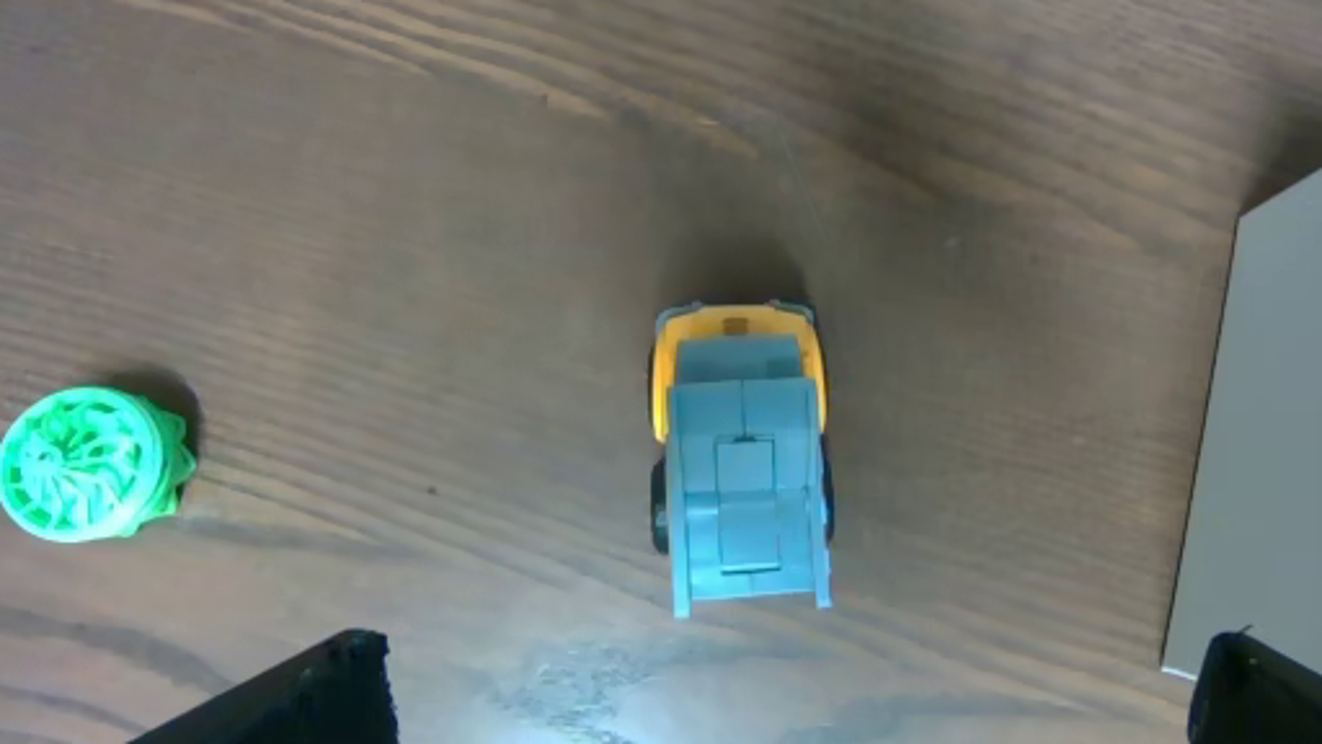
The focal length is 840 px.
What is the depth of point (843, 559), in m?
0.314
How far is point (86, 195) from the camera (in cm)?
31.9
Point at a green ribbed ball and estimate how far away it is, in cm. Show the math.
Pixel: (89, 461)
Endpoints: (94, 386), (94, 538)
Size in pixels = 538 - 386 = 152 px
Physical size ~ 5.2 cm
Depth = focal length * physical size / size in pixels = 840 * 5.2 / 152 = 28.7 cm
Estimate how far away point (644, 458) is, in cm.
31.5
